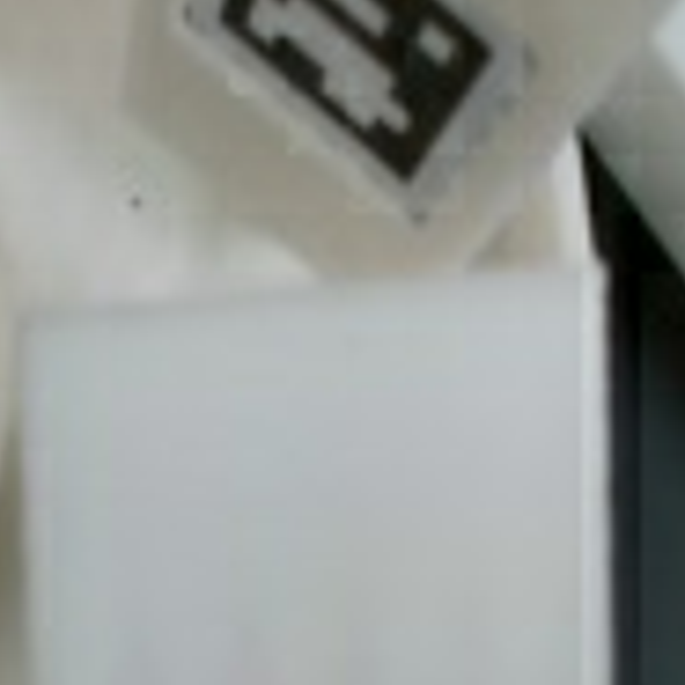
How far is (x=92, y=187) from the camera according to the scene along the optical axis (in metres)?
0.146

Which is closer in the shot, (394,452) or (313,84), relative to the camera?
(394,452)

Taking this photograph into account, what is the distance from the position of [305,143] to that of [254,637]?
47 mm

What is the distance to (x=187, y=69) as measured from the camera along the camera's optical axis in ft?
0.377

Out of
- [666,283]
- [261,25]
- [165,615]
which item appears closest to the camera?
[165,615]

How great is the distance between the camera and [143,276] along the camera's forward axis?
148mm

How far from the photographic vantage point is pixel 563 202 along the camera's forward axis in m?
0.138

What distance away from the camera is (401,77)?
0.323 ft

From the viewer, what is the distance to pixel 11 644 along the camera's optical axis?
14.4cm

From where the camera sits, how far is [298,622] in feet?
0.238

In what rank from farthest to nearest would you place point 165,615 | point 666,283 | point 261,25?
point 666,283 > point 261,25 > point 165,615

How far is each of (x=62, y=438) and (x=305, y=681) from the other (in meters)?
0.017

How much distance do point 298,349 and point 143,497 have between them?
0.011m

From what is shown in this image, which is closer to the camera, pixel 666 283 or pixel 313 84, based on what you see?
pixel 313 84

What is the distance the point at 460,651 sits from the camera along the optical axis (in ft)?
0.242

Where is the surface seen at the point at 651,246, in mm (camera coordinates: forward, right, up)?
(170, 43, 7)

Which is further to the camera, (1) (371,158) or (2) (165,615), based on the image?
(1) (371,158)

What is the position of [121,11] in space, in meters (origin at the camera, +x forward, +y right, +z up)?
(0.147, -0.028, 0.023)

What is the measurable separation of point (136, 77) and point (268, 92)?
0.058 ft

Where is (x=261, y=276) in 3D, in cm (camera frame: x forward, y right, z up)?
(15.0, -1.0, 0.5)

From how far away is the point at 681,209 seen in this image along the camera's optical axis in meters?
0.159
